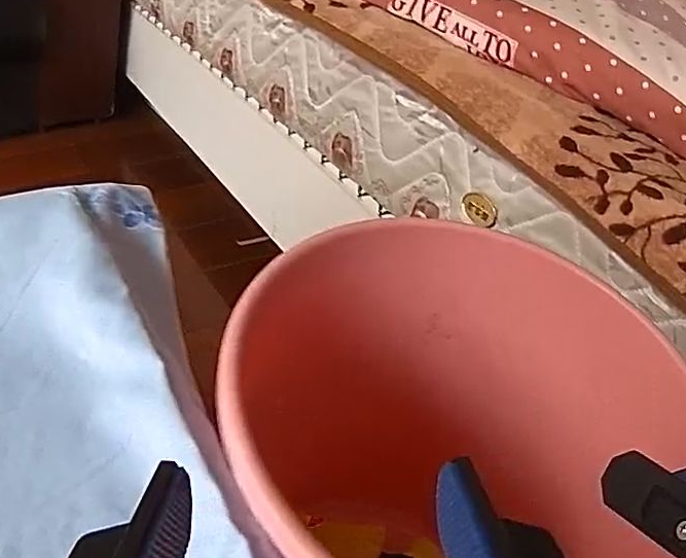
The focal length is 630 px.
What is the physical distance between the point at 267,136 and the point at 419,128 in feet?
1.06

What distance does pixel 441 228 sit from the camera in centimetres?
32.4

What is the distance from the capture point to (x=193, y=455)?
217 mm

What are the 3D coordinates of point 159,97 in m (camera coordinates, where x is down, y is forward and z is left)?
(-0.376, 1.227, 0.371)

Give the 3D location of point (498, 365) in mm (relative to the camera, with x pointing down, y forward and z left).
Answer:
(50, 363, -91)

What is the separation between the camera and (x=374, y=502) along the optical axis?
1.366 feet

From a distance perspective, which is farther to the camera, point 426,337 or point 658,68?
point 658,68

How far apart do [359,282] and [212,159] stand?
85.2cm

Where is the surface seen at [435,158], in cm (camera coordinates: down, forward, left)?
(-13.2, 68.1, -10.1)

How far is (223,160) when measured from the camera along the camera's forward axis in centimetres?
107.7

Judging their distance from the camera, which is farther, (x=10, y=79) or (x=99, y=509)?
(x=10, y=79)

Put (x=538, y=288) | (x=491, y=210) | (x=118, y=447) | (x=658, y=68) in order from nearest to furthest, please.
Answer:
(x=118, y=447)
(x=538, y=288)
(x=658, y=68)
(x=491, y=210)

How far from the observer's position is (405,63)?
0.67m

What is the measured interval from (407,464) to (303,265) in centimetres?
18.7

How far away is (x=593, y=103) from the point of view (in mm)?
595

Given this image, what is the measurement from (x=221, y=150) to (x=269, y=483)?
0.95m

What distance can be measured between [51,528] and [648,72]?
0.60m

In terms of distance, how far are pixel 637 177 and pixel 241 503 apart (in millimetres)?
467

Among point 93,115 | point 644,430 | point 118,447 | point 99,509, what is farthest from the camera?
point 93,115

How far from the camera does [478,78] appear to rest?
2.062 feet

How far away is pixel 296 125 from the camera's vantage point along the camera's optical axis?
33.91 inches

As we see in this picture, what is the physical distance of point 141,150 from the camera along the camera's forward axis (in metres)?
1.31
